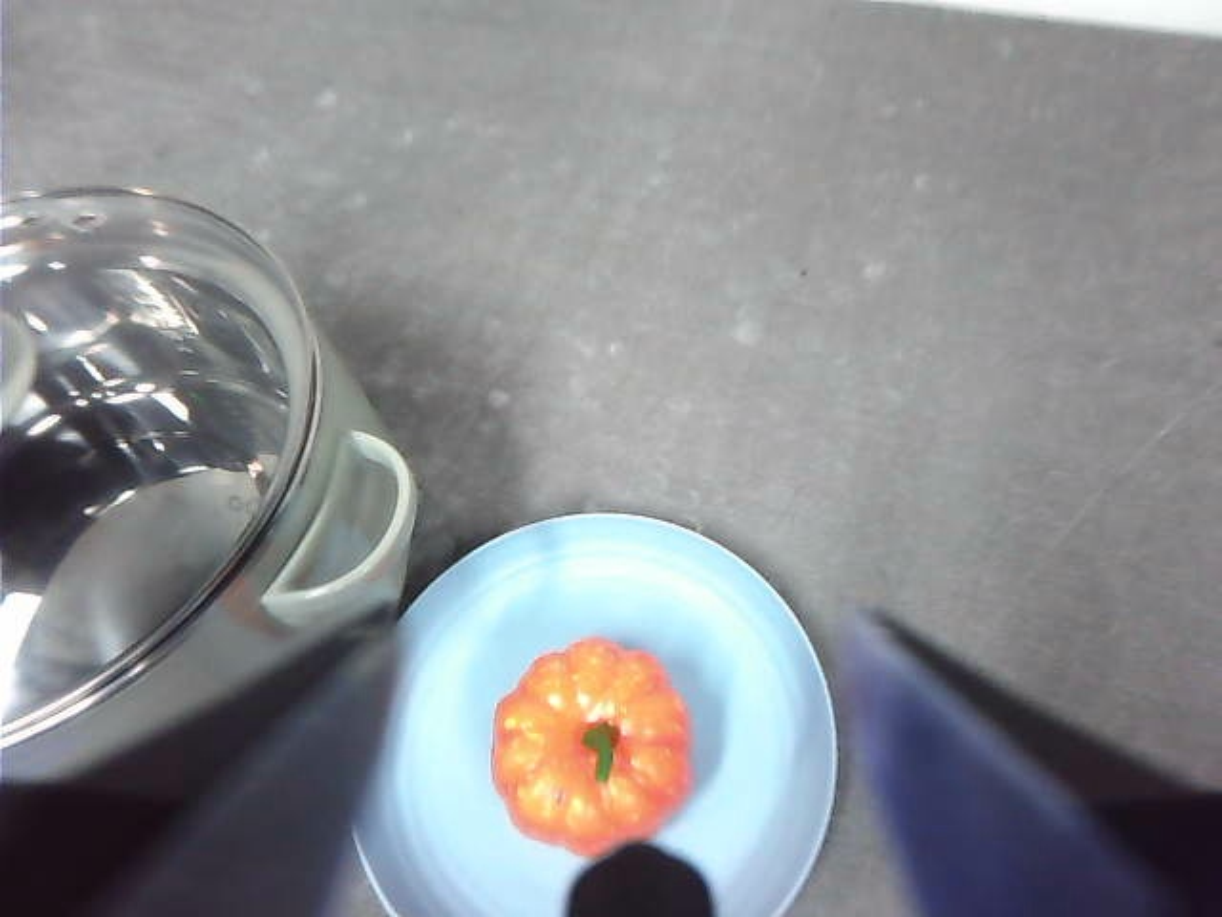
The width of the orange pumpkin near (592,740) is 0.074 m.
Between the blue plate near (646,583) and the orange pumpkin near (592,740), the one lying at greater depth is the blue plate.
